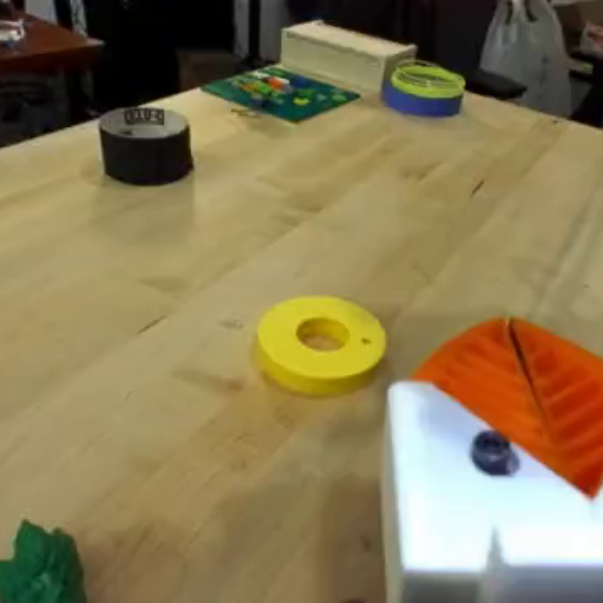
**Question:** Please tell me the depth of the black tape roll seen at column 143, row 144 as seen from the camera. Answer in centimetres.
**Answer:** It's 57.4 centimetres away.

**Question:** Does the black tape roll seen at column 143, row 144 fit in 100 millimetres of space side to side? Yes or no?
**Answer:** Yes

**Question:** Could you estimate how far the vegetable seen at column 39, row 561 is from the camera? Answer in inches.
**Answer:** Approximately 10.3 inches.

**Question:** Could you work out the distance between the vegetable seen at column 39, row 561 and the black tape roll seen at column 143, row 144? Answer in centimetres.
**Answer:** It's about 41.3 centimetres.

